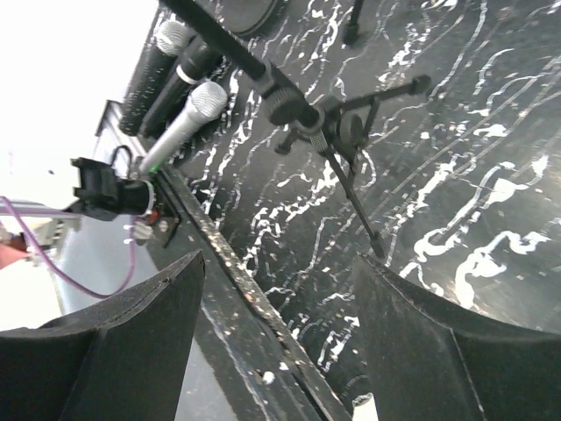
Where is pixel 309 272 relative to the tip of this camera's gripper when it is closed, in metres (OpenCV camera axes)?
(0.034, 0.046, 0.237)

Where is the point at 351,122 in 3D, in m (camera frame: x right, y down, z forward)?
(0.050, -0.065, 0.245)

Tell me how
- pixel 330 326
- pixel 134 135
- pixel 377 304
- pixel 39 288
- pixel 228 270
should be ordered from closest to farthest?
pixel 377 304 → pixel 330 326 → pixel 228 270 → pixel 134 135 → pixel 39 288

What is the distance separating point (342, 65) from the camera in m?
0.372

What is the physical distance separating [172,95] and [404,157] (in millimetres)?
395

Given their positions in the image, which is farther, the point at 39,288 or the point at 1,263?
the point at 1,263

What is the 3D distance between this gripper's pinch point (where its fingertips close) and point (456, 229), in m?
0.204

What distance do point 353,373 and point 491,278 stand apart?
162 millimetres

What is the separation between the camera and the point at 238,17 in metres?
0.463

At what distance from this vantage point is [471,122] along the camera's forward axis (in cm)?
28.5

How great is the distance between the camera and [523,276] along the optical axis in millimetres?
255

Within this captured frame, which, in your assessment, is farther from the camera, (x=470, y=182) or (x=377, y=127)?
(x=377, y=127)

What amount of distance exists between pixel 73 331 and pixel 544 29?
1.129 feet

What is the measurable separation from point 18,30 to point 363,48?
0.628 meters

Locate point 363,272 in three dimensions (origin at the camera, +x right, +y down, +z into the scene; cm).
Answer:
(3.0, 2.2, 12.7)

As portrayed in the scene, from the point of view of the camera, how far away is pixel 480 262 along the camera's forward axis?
275 mm

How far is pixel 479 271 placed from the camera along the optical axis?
0.275m

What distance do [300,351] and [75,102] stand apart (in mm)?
703

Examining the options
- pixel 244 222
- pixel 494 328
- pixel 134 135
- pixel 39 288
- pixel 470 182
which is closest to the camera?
pixel 494 328

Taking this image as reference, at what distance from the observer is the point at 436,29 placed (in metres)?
0.307

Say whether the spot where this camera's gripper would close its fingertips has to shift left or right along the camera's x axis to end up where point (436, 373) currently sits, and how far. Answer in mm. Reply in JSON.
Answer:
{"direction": "right", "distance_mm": 33}

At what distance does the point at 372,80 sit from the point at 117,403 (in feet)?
1.151

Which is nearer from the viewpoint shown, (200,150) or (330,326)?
(330,326)

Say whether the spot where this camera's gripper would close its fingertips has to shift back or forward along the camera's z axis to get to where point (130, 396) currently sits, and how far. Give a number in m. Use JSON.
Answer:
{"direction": "back", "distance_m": 0.073}

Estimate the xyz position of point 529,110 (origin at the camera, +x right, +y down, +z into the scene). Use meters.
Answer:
(0.189, -0.078, 0.259)

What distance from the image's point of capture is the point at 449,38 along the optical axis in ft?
0.984

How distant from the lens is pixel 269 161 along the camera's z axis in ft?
1.434
